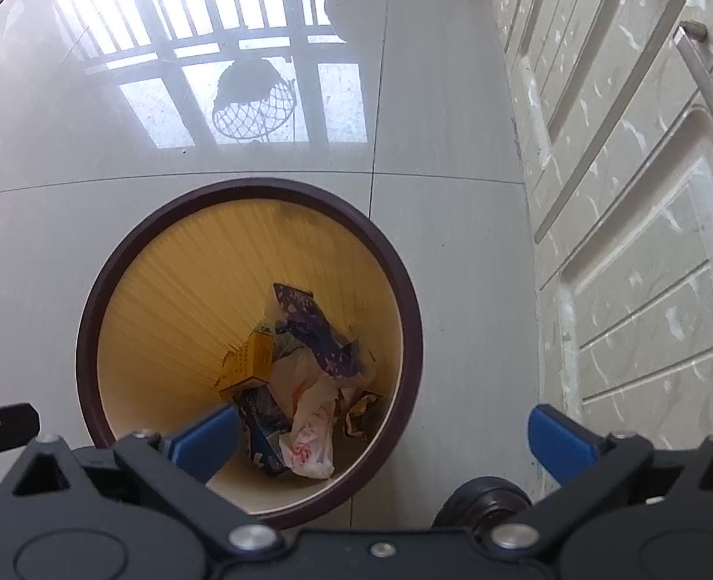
The spot at pixel (149, 488) has a depth from the camera of 7.0 centimetres.
The spot at pixel (119, 192) has a depth from the camera of 66.5 centimetres.
The spot at pixel (460, 80) has a depth from the camera of 71.1 centimetres.
The spot at pixel (200, 91) has a depth from the camera of 74.0 centimetres.
The spot at pixel (118, 393) has a depth from the camera of 30.5 centimetres.
The spot at pixel (277, 156) has a depth from the camera of 66.6 centimetres.
The distance from the camera to the spot at pixel (154, 38) is 83.0 centimetres.
Straight-line distance, the spot at pixel (200, 91) to the spot at pixel (154, 38): 28.6 centimetres.
